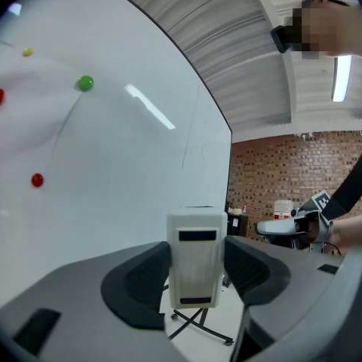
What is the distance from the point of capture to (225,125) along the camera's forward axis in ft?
2.590

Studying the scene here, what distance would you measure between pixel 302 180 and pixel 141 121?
235.7 cm

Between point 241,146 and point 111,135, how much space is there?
2.623m

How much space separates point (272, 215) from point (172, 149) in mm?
2133

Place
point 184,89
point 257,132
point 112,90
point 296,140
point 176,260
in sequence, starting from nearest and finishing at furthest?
point 176,260
point 112,90
point 184,89
point 296,140
point 257,132

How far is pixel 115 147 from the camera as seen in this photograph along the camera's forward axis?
26.3cm

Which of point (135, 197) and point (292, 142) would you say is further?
point (292, 142)

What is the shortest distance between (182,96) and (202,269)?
55.3cm

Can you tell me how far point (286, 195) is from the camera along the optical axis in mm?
1455

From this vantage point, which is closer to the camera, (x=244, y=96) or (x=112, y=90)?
(x=112, y=90)

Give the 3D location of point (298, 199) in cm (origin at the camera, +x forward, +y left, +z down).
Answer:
(128.8, -193.7, 30.9)

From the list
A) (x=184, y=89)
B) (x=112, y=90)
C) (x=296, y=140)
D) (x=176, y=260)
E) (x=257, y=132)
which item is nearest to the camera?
(x=176, y=260)

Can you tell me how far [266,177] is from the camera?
1774 mm

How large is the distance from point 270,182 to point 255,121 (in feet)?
5.042

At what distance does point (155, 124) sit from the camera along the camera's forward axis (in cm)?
34.0

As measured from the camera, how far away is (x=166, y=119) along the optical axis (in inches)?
14.55

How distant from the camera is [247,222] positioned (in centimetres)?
188.0

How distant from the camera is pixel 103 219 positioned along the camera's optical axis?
24.9cm

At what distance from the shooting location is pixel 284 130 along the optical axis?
160.6 cm

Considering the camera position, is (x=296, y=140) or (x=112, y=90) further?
(x=296, y=140)

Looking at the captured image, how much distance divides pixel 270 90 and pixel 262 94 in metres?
0.165

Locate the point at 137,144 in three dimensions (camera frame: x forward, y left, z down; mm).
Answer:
(306, 122, -101)

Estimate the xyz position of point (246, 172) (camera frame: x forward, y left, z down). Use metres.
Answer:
(2.079, -1.337, -0.168)
